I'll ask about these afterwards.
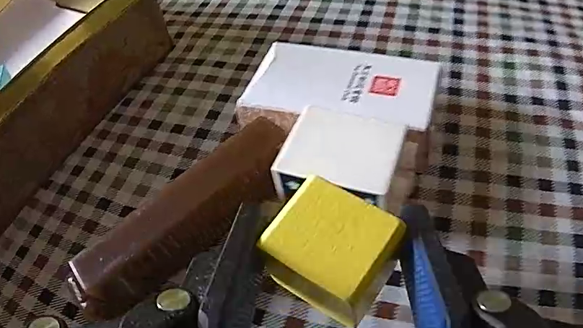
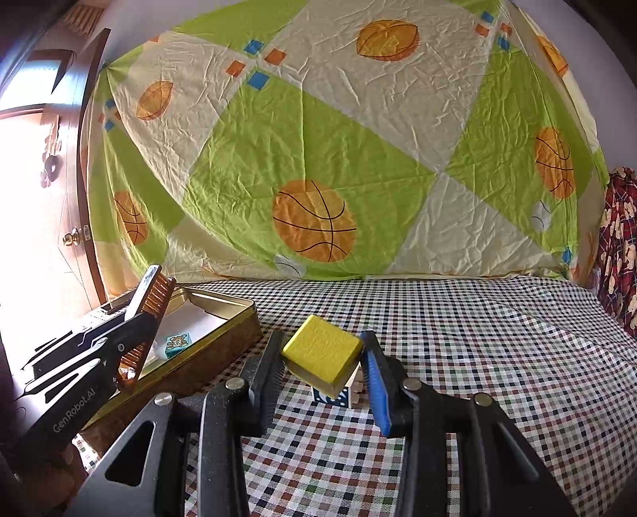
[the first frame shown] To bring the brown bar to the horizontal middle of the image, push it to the right.
